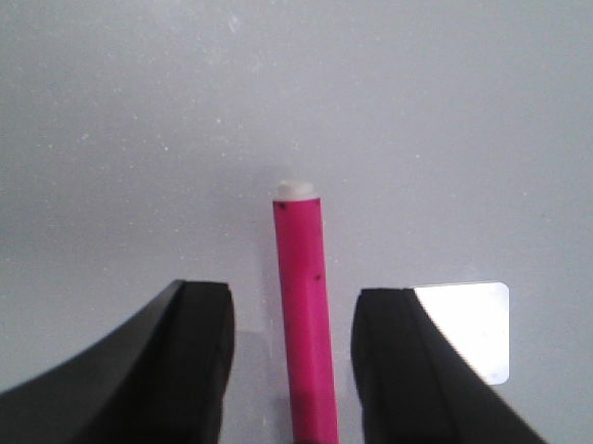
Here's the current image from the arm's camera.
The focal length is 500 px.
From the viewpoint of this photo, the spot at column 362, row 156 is 6.8 inches away.
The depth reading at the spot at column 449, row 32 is 6.8 inches.
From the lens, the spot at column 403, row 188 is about 6.9 inches away.
